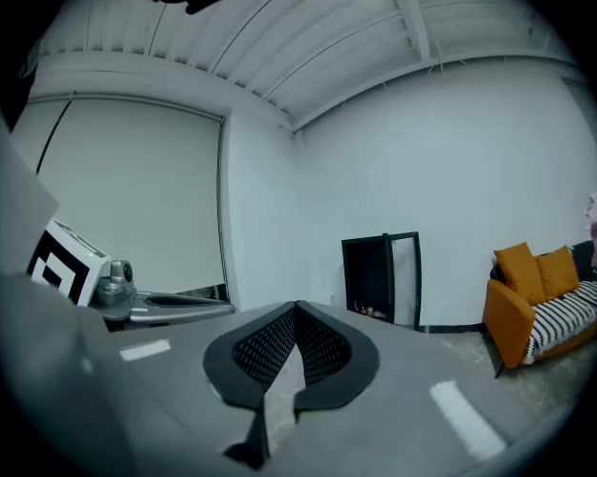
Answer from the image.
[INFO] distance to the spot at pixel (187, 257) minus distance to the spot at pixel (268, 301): -0.29 metres.
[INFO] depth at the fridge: 1.33 metres.
